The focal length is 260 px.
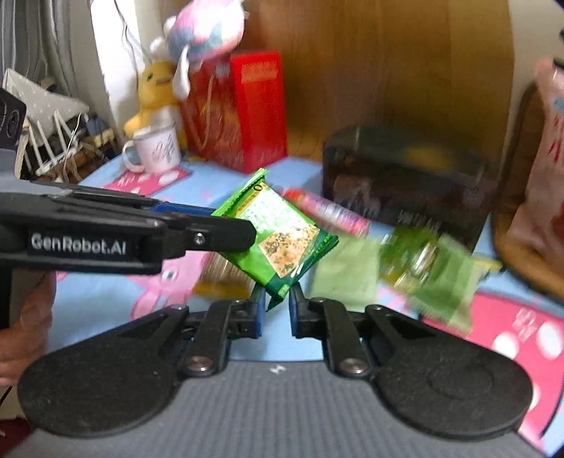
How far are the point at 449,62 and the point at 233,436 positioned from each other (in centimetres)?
38.6

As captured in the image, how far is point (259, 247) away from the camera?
0.14 metres

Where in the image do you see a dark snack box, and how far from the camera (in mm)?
(405, 183), 241 mm

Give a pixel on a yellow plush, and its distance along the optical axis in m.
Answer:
(154, 94), 0.439 m

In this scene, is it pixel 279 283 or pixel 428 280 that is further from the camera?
pixel 428 280

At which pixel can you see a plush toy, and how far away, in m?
(208, 31), 0.315 m

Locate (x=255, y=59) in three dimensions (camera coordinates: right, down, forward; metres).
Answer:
(-0.029, -0.241, 0.327)

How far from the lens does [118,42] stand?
53.3 centimetres

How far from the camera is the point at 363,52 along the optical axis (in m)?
0.30

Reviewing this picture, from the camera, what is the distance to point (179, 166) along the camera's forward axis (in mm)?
478

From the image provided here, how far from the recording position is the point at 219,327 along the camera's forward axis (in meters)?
0.07

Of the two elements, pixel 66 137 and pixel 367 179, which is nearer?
pixel 367 179

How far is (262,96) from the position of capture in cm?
36.4

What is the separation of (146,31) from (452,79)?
2.594 feet

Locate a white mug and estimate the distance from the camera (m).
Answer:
(158, 148), 0.435 m

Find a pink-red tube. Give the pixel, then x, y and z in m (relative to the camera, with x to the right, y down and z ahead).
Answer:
(327, 211), at (0.056, -0.015, 0.276)

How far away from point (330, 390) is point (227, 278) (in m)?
0.18

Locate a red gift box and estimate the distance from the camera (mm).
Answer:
(239, 109), 350 mm

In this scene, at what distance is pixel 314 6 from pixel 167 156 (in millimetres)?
369

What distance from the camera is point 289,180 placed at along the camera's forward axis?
0.39 metres

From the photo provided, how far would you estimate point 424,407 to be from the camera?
0.03 metres

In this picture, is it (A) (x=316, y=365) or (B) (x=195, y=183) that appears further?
(B) (x=195, y=183)

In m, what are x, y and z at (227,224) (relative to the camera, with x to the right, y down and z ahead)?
(-0.022, 0.000, 0.121)
